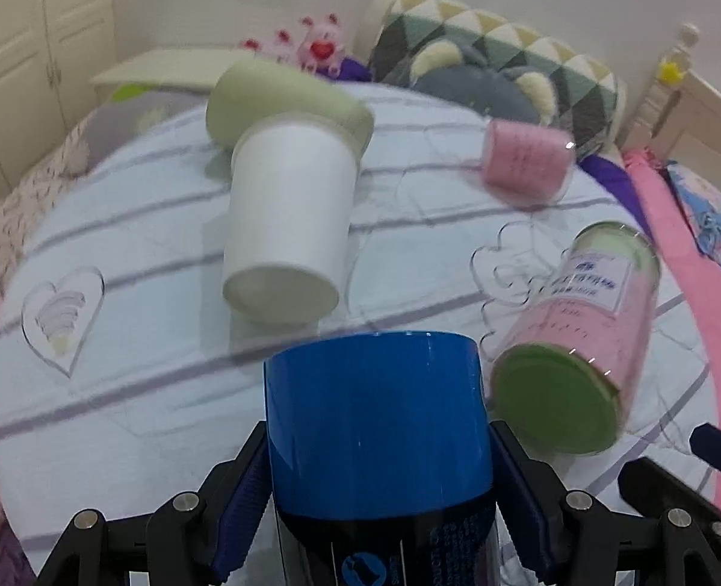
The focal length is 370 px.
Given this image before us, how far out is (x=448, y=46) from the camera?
0.736m

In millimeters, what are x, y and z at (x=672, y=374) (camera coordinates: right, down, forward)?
(222, 52, 191)

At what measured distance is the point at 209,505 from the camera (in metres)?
0.070

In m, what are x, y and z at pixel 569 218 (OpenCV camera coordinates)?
(0.178, -0.068, 0.280)

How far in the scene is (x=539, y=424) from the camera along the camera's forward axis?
0.143m

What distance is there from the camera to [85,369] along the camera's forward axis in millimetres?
143

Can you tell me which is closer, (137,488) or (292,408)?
(292,408)

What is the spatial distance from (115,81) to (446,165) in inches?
54.02

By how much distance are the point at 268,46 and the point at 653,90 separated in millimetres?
1032

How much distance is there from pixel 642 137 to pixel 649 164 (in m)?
0.088

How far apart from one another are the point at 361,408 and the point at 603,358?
97 millimetres

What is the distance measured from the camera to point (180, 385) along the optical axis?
14.9 cm

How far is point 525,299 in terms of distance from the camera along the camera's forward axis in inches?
8.34

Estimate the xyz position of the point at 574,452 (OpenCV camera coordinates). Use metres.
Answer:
(0.097, 0.071, 0.137)

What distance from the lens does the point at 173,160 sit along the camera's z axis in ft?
0.823

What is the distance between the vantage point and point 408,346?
0.280ft

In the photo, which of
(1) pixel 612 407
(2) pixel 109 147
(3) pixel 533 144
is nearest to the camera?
(1) pixel 612 407

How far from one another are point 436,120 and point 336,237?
25.9 centimetres

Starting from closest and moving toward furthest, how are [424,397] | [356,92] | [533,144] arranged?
[424,397] < [533,144] < [356,92]

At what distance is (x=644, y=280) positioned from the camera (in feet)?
0.502

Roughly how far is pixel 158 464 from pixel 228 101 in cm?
21.7

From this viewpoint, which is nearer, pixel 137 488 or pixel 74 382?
pixel 137 488

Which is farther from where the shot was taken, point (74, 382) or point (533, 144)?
point (533, 144)
